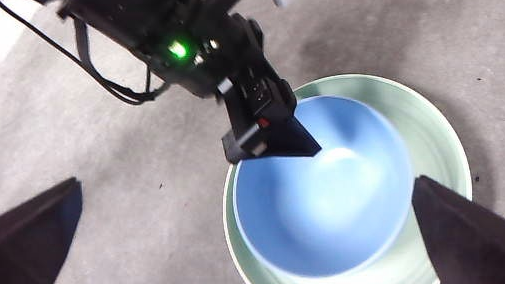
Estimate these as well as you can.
gripper advance to level with the bowl at (323, 194): 8.4 inches.
gripper advance to level with the plate at (439, 145): 7.8 inches.
EE-frame vertical error the bowl at (323, 194): 6.0 inches down.
left or right the bowl at (323, 194): Right.
lateral correction for the plate at (439, 145): Right.
